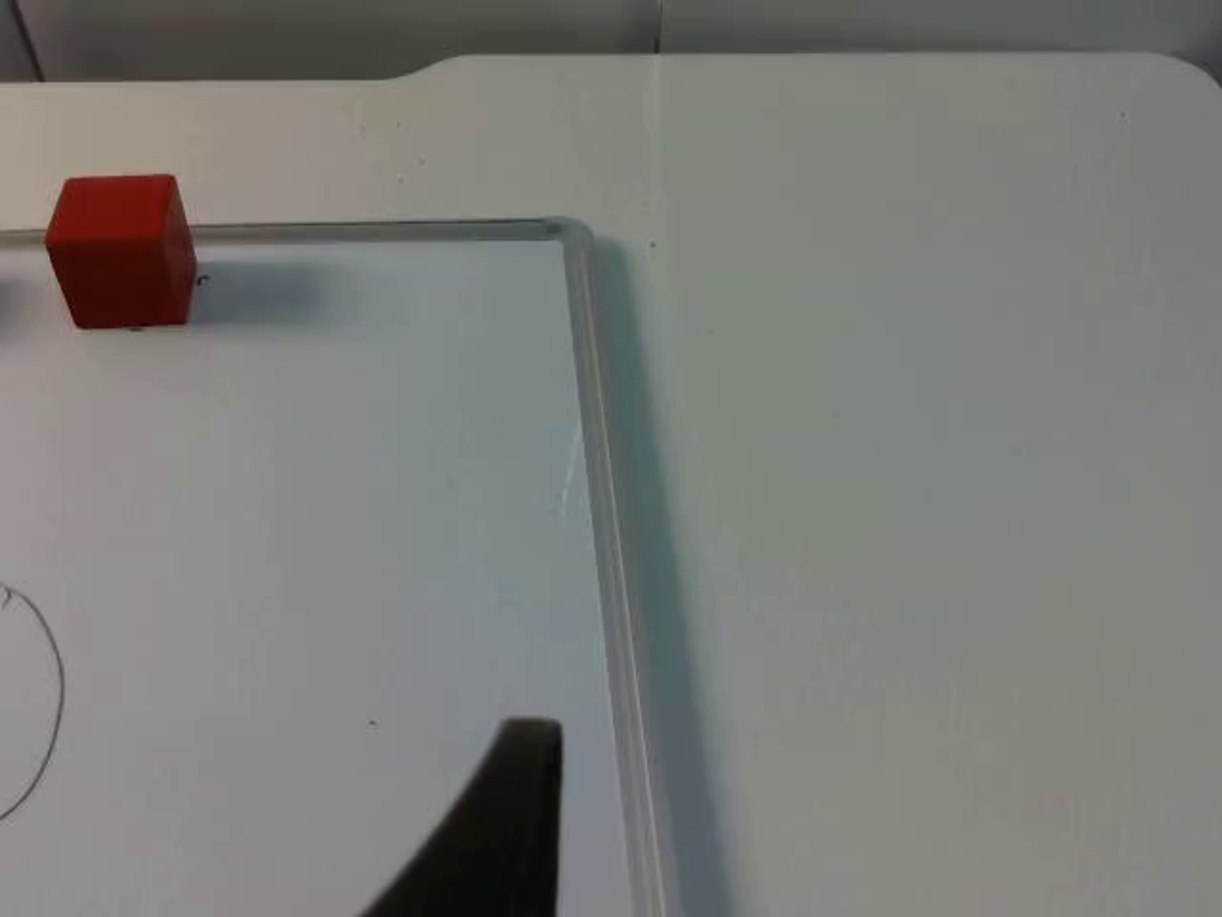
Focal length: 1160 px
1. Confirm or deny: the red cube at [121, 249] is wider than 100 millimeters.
No
